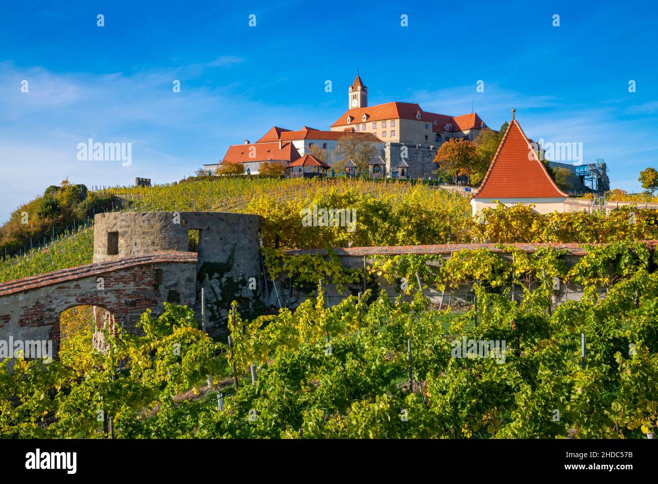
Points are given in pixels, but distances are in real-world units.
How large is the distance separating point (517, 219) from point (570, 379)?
959 centimetres

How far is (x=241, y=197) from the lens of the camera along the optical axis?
3183 centimetres

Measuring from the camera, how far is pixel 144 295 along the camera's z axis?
12008 millimetres

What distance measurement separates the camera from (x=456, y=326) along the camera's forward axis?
407 inches

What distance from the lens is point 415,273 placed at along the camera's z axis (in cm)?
1442

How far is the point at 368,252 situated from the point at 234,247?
154 inches

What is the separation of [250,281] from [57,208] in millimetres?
23813

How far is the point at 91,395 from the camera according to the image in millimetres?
7875

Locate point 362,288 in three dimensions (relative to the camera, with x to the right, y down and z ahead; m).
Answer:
(0.98, 1.38, 15.06)

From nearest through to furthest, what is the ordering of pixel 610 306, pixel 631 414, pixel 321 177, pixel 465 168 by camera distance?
pixel 631 414 → pixel 610 306 → pixel 321 177 → pixel 465 168

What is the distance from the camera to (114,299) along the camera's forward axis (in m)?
11.6

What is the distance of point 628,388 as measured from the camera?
6773 mm

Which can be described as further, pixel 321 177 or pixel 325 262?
pixel 321 177

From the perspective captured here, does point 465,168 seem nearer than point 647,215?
No

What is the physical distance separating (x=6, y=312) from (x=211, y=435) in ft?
20.9

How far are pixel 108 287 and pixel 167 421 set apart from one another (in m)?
5.83

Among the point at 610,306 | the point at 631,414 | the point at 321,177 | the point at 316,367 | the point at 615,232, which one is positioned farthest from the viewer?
the point at 321,177

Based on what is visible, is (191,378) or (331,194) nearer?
(191,378)

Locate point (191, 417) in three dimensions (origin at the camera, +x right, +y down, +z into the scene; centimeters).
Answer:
(-187, 239, 696)

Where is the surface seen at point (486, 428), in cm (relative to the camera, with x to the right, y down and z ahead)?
(232, 275, 753)

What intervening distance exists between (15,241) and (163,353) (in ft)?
82.9

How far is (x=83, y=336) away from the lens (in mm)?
10180

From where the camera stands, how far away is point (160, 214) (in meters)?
14.0
